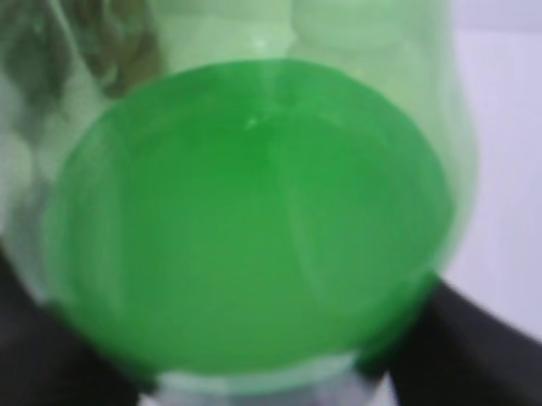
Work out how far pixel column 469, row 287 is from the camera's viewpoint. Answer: 0.196 meters
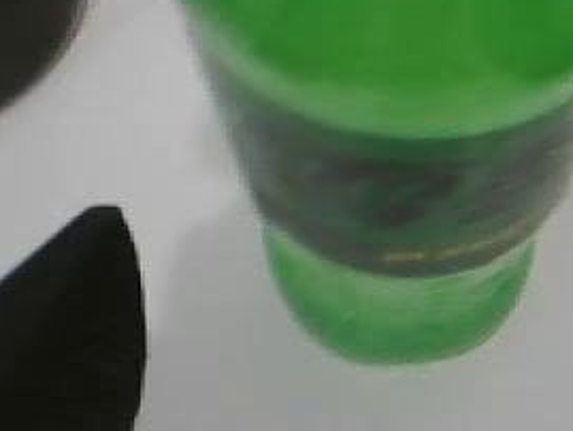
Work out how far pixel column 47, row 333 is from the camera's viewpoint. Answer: 0.098 meters
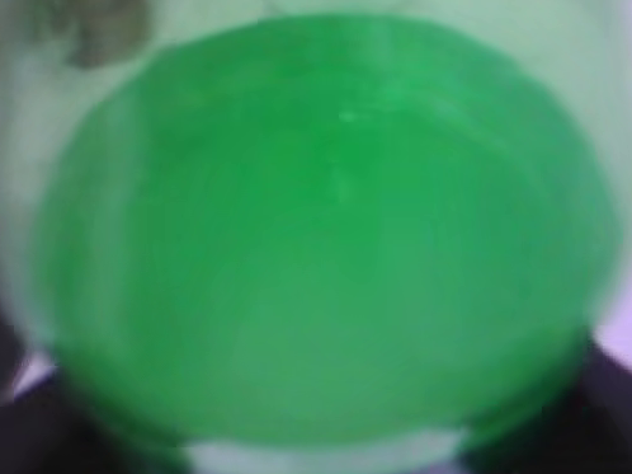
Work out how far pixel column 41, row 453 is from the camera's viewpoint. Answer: 0.070 meters
